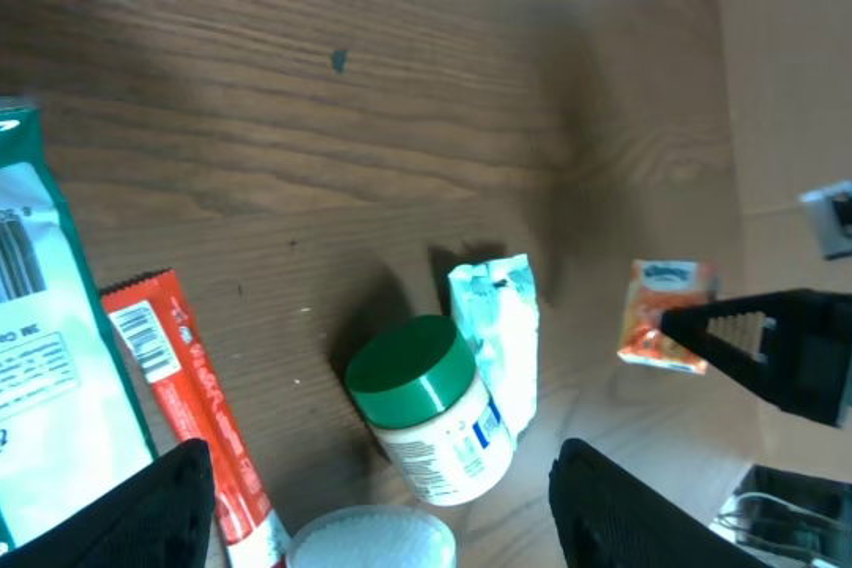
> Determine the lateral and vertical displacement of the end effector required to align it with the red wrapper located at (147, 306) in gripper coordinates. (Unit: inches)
3.8 in to the left, 1.2 in down
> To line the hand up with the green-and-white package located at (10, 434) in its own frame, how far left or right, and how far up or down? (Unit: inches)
4.9 in to the left, 2.0 in down
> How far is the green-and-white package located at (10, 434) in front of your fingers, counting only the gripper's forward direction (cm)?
6.1 cm
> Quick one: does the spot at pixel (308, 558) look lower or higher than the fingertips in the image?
lower
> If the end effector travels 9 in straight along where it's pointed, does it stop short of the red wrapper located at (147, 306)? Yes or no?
no
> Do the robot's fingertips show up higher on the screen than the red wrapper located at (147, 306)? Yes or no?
no
